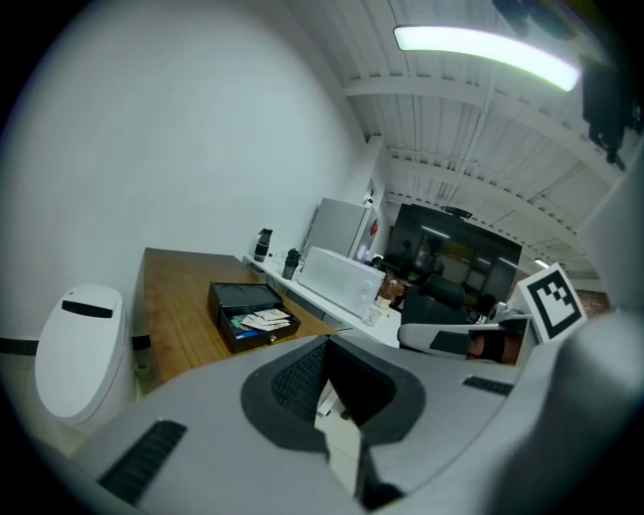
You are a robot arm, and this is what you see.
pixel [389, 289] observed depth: 1.010 metres
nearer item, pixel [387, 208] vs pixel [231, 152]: pixel [231, 152]
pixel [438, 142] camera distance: 1.443 metres
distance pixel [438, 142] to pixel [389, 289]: 2.120 metres
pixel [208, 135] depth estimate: 0.591 metres
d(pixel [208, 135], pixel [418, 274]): 1.831 metres
